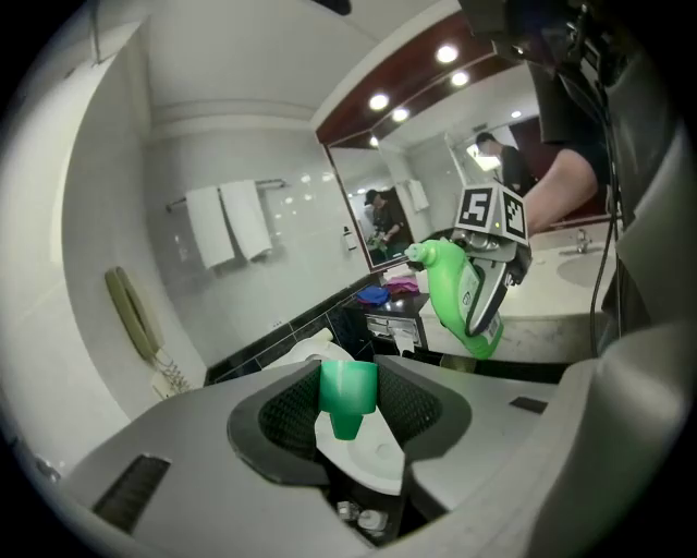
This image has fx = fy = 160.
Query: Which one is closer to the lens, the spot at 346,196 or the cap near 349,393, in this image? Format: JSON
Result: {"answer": "cap near 349,393"}
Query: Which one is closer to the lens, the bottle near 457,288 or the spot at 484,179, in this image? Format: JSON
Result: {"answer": "bottle near 457,288"}
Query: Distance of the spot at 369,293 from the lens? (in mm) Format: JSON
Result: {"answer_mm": 953}
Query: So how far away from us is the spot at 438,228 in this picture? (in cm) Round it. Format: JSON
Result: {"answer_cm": 216}
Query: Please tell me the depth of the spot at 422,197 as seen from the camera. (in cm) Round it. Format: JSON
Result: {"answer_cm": 193}
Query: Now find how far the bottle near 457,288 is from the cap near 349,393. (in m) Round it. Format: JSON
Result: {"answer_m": 0.17}
